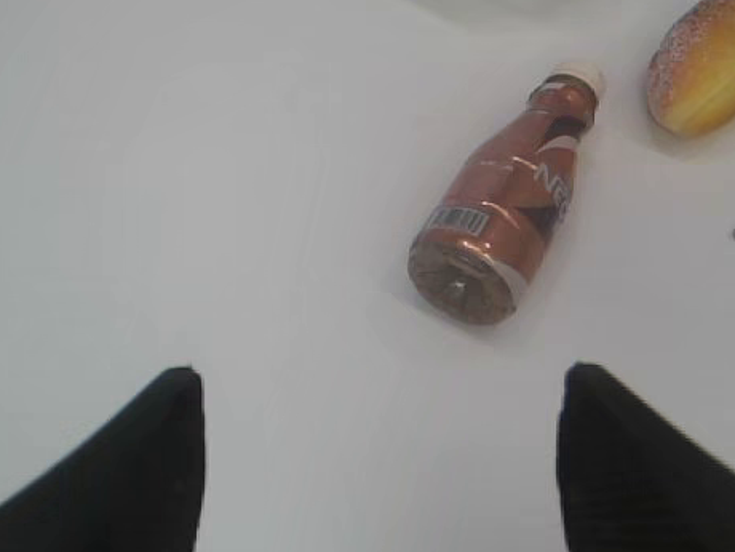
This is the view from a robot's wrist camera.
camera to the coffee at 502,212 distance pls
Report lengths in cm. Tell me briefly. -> The coffee at 502,212 sits about 36.1 centimetres away.
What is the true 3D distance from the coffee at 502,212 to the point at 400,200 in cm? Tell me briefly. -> Estimated: 8.9 centimetres.
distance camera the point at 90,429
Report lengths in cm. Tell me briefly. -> Somewhere near 36.5 centimetres.
